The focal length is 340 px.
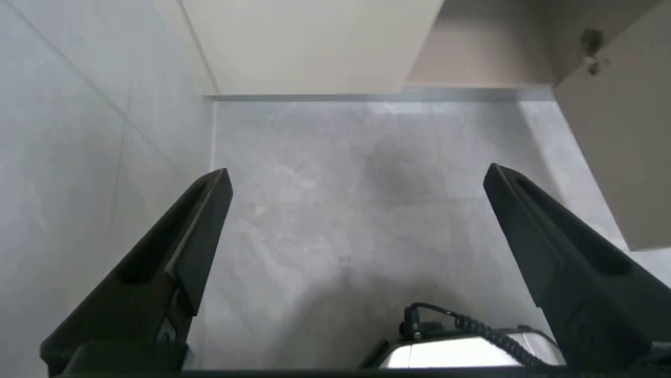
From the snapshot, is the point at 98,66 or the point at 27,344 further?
the point at 98,66

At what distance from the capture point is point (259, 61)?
606mm

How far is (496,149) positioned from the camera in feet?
2.839

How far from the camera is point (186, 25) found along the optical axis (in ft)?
1.686

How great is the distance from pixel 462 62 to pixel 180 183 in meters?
0.628

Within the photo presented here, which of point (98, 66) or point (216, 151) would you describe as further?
point (216, 151)

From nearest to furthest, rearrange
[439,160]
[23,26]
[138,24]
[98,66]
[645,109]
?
[23,26] → [98,66] → [138,24] → [645,109] → [439,160]

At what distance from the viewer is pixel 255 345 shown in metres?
0.666

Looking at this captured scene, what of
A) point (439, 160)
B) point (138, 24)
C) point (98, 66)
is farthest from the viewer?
point (439, 160)

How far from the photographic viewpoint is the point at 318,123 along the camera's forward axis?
81.5 centimetres

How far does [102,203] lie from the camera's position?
1.150 feet

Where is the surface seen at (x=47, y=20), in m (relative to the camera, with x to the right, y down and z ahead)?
(-0.231, -0.140, 0.277)

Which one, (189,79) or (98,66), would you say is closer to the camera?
(98,66)

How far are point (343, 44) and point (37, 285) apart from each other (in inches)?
20.61

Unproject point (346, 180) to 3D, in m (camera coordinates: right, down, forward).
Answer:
(0.029, -0.030, 0.782)

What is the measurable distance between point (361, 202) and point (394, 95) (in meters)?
0.280

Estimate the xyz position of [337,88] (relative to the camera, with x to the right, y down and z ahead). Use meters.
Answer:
(0.007, -0.217, 0.715)

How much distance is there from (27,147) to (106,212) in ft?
0.372

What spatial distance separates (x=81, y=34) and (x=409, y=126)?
0.679m

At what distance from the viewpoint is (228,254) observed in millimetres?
703

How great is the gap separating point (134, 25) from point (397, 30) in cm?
39.1

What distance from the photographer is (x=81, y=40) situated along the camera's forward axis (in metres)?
0.318

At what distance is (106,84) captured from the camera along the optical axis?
0.358 meters
